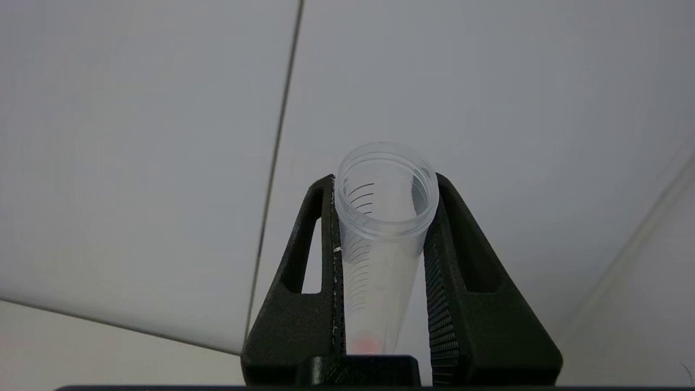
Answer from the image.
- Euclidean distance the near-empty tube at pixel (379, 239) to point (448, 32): 9.5 inches
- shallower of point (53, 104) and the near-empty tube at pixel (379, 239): the near-empty tube at pixel (379, 239)
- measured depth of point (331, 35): 12.1 inches
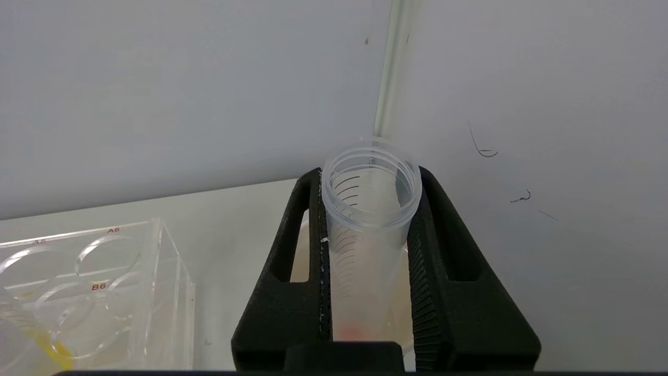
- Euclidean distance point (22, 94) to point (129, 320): 7.0 inches
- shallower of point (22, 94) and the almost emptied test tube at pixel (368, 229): the almost emptied test tube at pixel (368, 229)
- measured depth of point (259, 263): 10.3 inches
